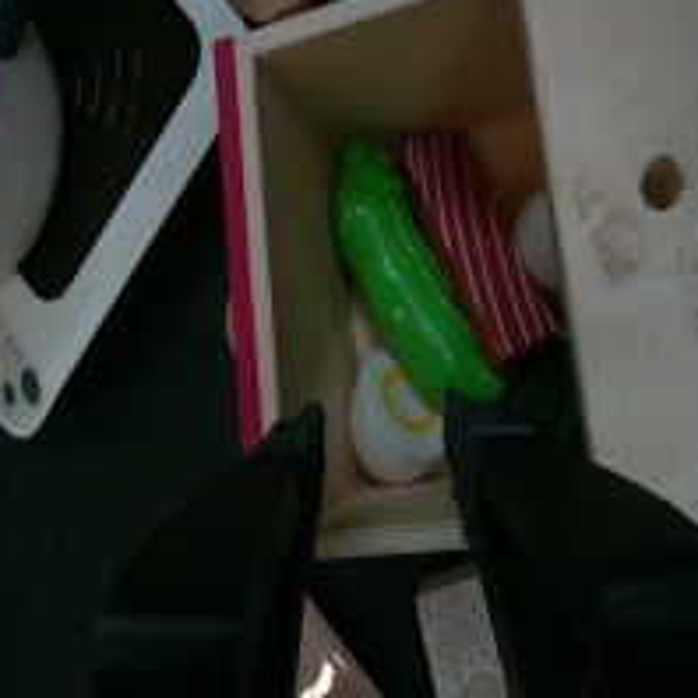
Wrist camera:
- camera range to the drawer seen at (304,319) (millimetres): 160
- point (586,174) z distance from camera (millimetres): 113
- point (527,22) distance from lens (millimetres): 117
